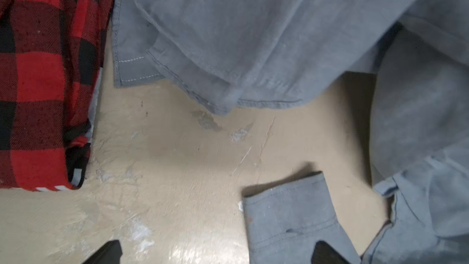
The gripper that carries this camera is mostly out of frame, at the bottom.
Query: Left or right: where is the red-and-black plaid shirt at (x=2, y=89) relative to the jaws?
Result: Left
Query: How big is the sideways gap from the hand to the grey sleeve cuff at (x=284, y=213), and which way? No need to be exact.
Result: Right: 74mm
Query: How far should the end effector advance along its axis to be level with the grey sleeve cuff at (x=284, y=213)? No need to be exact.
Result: 90mm
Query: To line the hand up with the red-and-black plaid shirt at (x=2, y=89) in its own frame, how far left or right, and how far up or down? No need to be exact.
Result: Left: 171mm, then up: 48mm
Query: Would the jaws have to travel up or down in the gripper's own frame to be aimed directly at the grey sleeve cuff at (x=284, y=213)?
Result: Down
